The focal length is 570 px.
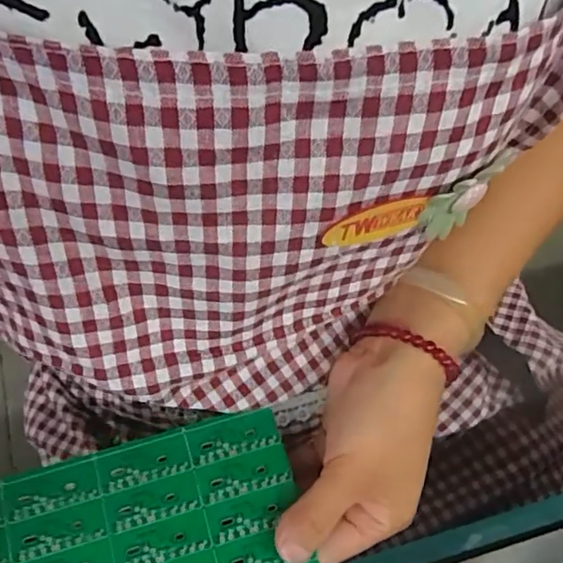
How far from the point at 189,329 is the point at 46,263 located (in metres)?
0.064

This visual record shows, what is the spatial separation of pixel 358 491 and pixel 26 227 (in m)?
0.180

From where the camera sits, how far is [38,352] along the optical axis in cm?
23.7

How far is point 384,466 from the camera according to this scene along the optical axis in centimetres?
25.9

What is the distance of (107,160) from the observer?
0.184 m

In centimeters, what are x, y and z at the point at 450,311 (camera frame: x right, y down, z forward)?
(8.4, 1.6, 28.6)

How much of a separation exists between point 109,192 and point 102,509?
0.549 ft

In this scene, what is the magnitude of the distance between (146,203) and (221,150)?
0.033m

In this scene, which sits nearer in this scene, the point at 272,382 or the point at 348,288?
the point at 348,288

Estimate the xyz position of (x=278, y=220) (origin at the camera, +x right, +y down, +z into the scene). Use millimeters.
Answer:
(-1, -20, 203)

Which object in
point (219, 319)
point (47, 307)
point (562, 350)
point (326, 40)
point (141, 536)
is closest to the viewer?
point (326, 40)

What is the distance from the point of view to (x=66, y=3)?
0.560 ft

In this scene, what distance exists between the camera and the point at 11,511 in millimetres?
271

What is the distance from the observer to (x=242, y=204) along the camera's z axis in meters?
0.197

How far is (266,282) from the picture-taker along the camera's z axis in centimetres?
22.3

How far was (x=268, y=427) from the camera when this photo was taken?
295 millimetres

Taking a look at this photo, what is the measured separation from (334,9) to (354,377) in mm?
166

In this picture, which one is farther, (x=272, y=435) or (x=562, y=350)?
(x=562, y=350)

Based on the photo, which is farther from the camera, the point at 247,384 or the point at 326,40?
the point at 247,384

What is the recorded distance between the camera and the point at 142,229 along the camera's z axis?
20.1 cm

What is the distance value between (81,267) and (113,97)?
0.227ft

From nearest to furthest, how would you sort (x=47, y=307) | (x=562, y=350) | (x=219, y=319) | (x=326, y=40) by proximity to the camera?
(x=326, y=40)
(x=47, y=307)
(x=219, y=319)
(x=562, y=350)

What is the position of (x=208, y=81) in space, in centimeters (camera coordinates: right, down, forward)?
(-2.1, -5.5, 16.8)
